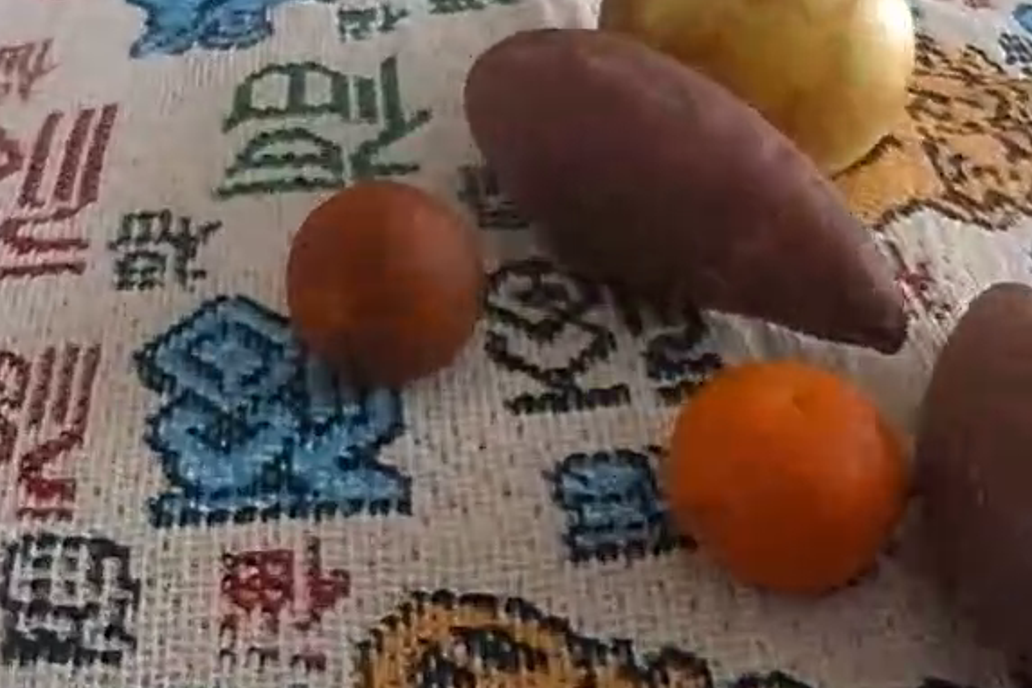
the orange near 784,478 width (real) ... 3.4 cm.
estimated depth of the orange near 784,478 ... 14.7 cm.
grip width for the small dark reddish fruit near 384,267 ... 3.1 cm.
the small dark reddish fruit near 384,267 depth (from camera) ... 16.6 cm.
